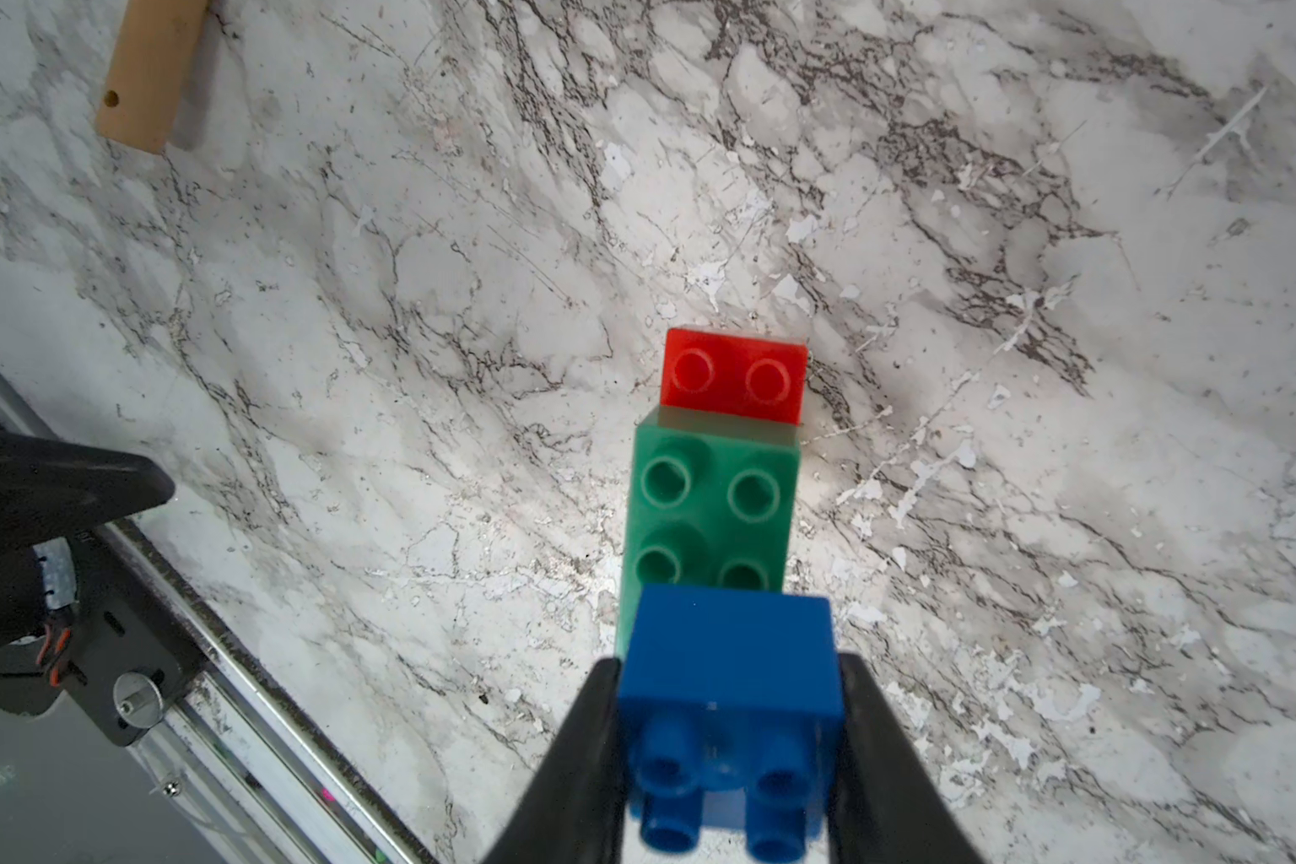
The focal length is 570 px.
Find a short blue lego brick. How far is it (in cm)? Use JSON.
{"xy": [733, 681], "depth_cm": 8.2}
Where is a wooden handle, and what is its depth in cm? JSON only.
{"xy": [159, 30], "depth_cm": 24.5}
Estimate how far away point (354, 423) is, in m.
0.273
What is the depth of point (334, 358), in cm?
27.1
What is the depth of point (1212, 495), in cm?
21.7
